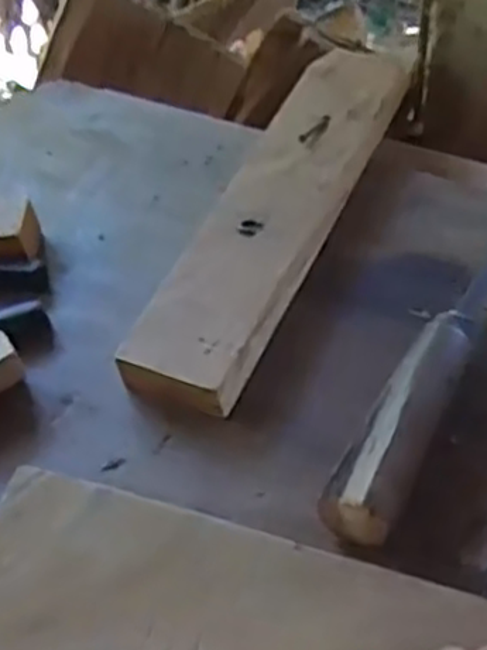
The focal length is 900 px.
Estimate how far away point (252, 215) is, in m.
0.50
